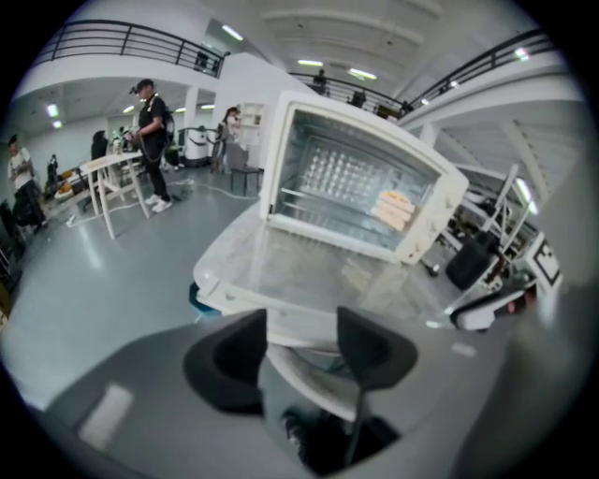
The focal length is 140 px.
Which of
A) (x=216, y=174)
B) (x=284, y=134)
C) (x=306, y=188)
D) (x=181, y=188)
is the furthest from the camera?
(x=216, y=174)

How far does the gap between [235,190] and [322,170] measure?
2.358 meters

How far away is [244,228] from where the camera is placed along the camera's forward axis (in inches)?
11.70

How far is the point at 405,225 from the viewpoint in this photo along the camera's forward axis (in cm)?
29.9

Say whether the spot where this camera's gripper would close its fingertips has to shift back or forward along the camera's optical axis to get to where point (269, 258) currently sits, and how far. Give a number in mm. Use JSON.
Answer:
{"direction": "forward", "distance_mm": 140}

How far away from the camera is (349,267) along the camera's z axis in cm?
28.2

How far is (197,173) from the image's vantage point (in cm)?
266.9

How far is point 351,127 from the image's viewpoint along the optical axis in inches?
7.96

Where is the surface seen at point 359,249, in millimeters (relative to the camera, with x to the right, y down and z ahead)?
(141, 22, 319)

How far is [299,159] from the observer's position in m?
0.399

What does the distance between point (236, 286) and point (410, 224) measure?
1.244ft

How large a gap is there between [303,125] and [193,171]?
3.838 metres

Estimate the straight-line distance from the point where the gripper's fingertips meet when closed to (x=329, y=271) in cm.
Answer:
15.7

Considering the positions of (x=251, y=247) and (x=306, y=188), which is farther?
(x=306, y=188)

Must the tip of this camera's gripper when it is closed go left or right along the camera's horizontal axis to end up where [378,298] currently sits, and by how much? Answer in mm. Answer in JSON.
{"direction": "right", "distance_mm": 137}

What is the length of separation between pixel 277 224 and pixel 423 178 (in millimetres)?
365

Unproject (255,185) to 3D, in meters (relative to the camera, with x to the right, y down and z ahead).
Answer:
(-0.917, -1.132, 2.740)

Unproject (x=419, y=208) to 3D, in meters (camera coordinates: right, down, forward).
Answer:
(0.272, -0.073, 0.260)

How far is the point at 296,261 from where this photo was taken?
260 millimetres

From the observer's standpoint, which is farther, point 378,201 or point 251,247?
point 378,201

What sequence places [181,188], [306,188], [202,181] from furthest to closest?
[202,181] > [181,188] > [306,188]

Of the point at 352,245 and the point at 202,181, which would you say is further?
the point at 202,181

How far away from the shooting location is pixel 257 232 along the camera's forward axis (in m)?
0.299

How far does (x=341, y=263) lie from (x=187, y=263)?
4.288ft

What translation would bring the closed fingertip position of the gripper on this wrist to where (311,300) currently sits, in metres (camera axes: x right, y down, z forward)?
(0.009, 0.039, 0.093)

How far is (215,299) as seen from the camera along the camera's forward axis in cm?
16.5

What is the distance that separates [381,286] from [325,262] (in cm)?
12.7
